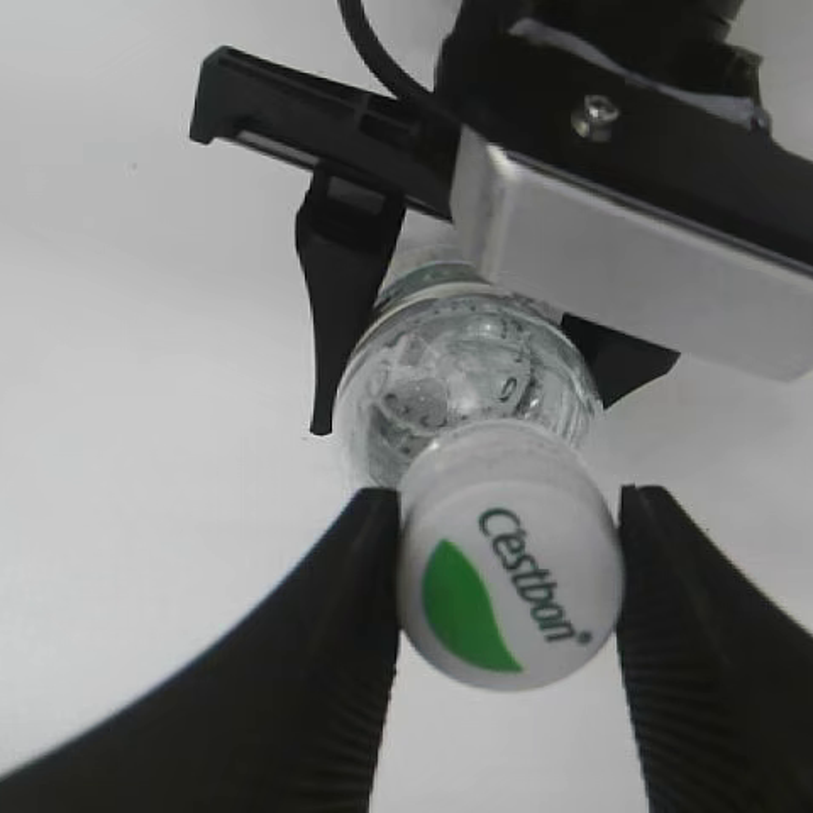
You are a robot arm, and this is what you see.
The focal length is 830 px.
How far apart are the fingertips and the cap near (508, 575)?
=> 0.016 metres.
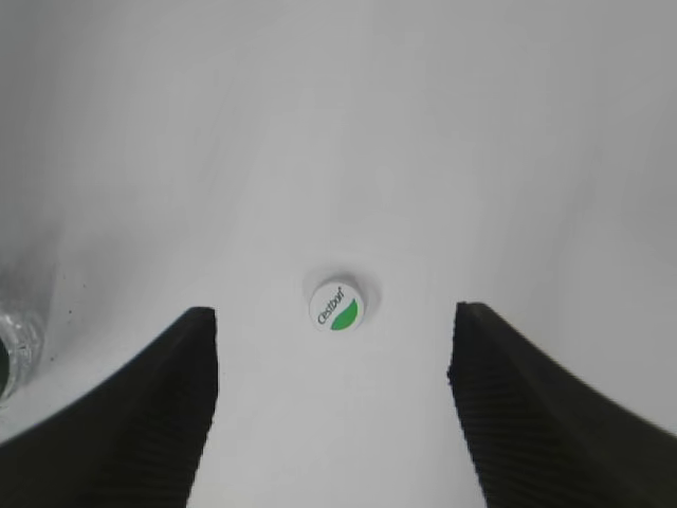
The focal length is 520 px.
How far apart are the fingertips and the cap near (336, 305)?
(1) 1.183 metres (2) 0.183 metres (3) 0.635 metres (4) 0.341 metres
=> (2) 0.183 metres
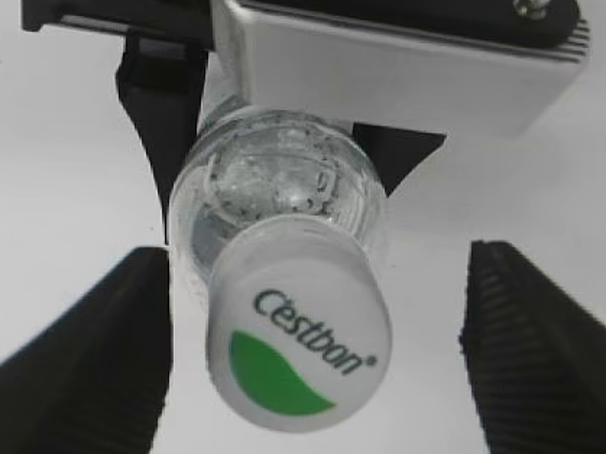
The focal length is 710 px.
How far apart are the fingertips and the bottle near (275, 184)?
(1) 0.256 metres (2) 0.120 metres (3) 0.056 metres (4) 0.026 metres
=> (3) 0.056 metres
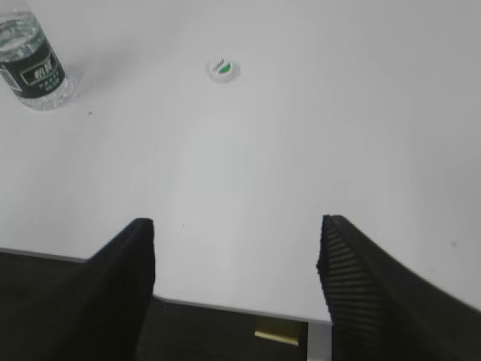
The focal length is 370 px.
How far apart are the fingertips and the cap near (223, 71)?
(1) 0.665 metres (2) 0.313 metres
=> (2) 0.313 metres
